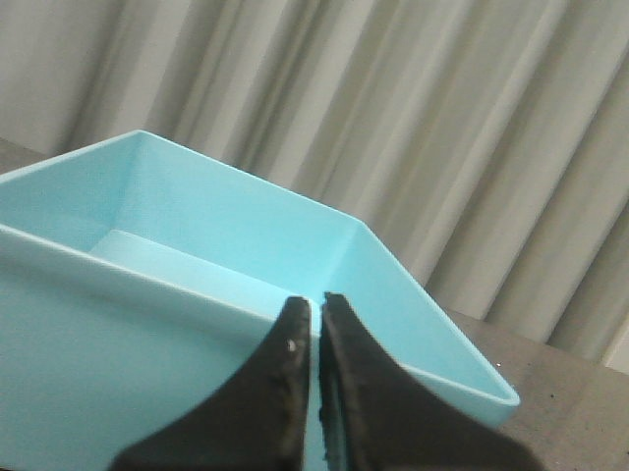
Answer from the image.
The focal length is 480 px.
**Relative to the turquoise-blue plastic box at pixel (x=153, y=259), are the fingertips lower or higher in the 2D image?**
lower

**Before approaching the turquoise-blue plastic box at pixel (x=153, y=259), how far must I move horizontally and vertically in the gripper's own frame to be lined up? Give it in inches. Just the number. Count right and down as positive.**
[-5.6, 4.7]

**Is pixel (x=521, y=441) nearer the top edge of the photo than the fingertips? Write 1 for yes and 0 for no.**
0

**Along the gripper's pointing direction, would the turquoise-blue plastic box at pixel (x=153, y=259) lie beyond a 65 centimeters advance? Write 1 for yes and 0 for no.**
0

